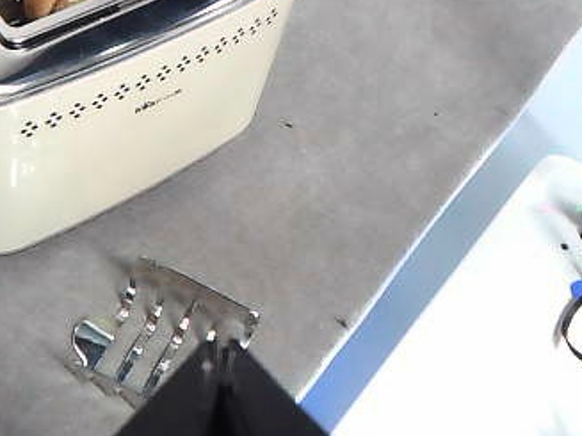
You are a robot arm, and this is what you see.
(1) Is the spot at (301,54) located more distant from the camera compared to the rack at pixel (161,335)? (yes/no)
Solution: yes
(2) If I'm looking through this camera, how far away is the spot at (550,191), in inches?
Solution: about 25.4 in
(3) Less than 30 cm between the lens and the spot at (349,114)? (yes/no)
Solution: no
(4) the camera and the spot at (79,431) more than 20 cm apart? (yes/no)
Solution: yes
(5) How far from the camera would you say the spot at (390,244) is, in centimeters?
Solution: about 58.4 cm
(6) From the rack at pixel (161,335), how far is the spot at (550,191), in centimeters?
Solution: about 32.6 cm
